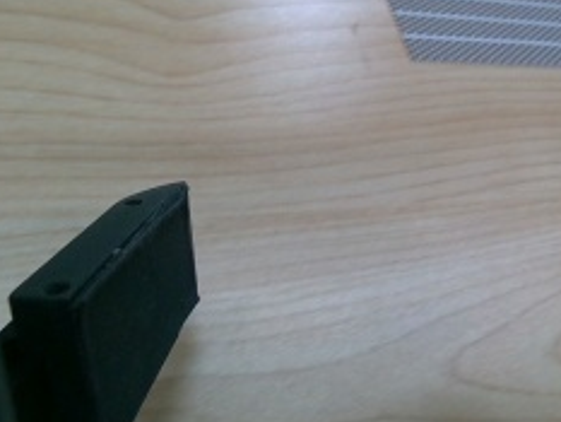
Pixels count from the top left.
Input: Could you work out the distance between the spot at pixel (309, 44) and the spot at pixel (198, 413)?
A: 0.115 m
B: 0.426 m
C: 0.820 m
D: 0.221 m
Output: A
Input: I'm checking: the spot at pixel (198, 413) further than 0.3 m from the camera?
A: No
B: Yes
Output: A
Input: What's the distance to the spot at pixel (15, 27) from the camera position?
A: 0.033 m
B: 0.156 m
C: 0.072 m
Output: B
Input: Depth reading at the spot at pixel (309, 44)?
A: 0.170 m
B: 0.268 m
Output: A
